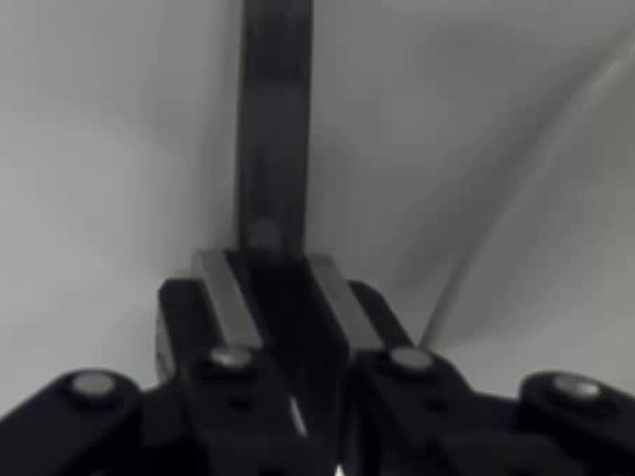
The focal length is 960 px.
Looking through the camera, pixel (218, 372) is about 122 mm away.
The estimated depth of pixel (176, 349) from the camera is 135 mm.
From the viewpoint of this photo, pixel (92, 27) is 158 mm away.
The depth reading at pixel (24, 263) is 166 mm.
